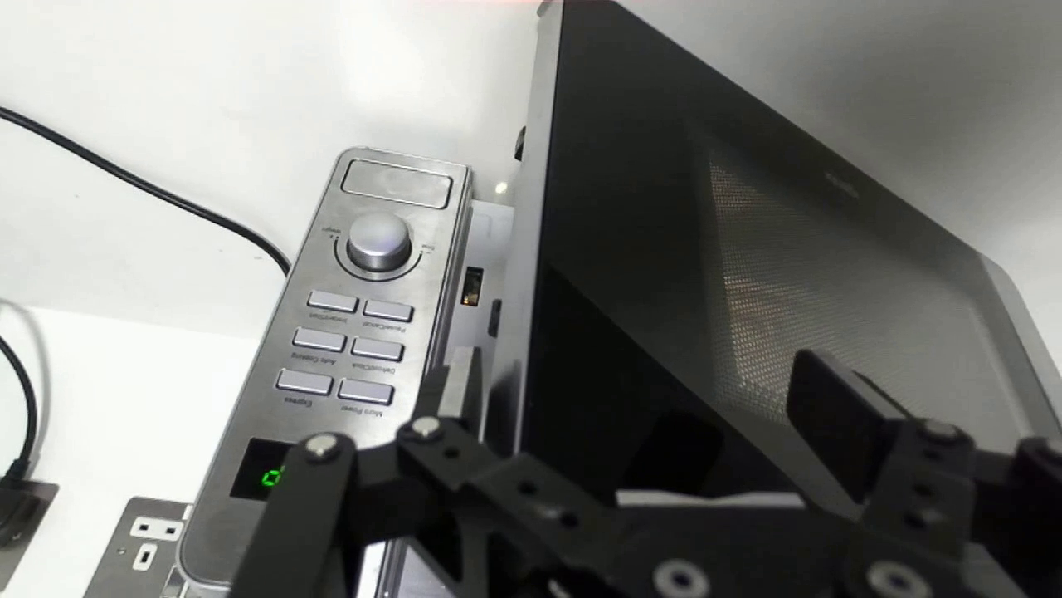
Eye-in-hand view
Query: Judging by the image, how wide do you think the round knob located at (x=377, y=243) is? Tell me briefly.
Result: I'd estimate 1.2 inches.
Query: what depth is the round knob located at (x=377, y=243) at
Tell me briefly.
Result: The camera is 11.5 inches from the round knob located at (x=377, y=243).
